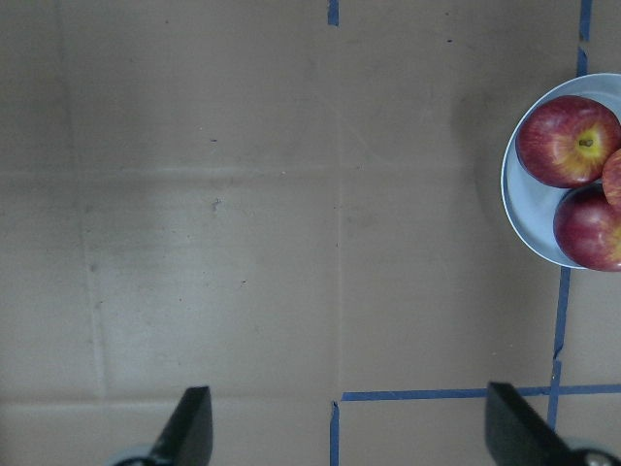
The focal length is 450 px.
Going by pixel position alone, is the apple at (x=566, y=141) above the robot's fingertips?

Yes

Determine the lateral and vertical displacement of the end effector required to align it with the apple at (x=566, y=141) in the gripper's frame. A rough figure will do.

Right 8 in and up 4 in

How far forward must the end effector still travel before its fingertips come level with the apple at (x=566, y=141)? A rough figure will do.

About 9 in

